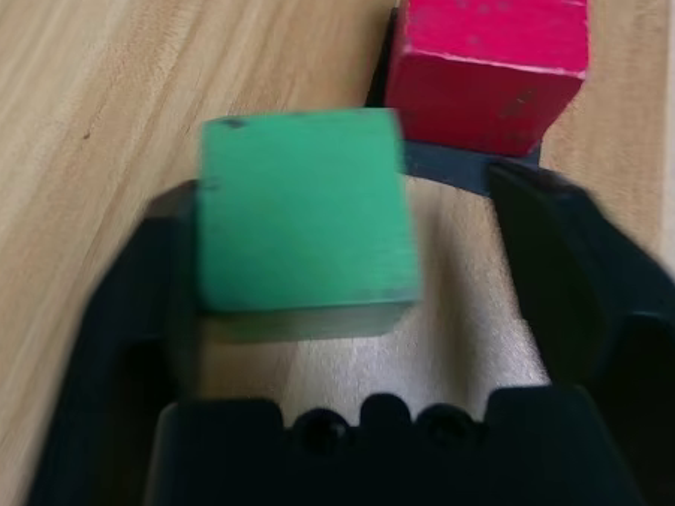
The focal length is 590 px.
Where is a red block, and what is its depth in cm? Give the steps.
Pixel: (488, 62)
Edges: (397, 25), (586, 54)
Apparent span = √((586 - 397)² + (54 - 25)²) = 191 px
Real span ≈ 4.2 cm
Distance from the camera = focal length · real span / apparent span = 590 · 4.2 / 191 = 13.0 cm
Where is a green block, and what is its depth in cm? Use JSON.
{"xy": [306, 246], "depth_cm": 11.6}
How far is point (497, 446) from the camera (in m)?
0.055
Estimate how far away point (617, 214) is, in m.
0.157
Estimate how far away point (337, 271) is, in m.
0.113
